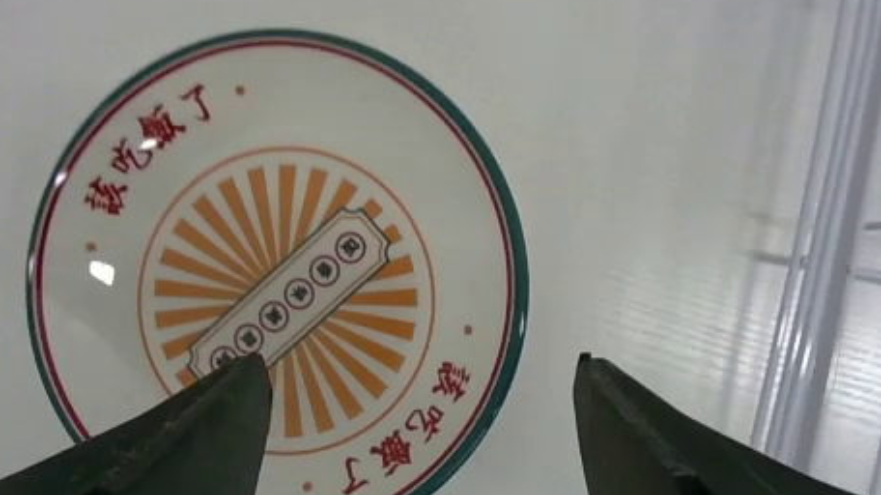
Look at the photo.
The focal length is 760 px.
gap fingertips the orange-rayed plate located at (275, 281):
173 mm.
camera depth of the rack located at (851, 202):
287 mm.
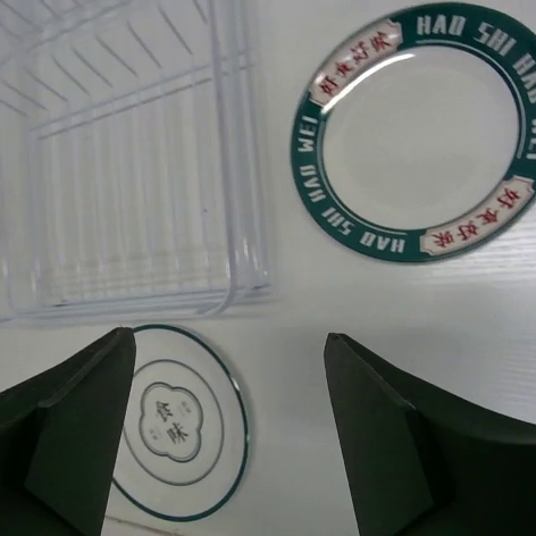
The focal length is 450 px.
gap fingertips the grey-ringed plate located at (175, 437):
300 mm.
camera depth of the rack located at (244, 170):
388 mm.
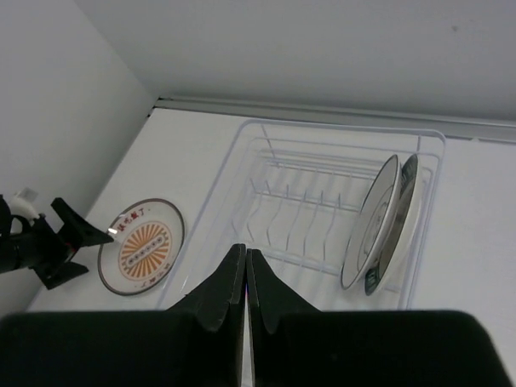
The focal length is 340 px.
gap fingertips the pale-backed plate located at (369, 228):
324 mm.
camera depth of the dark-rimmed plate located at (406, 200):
345 mm.
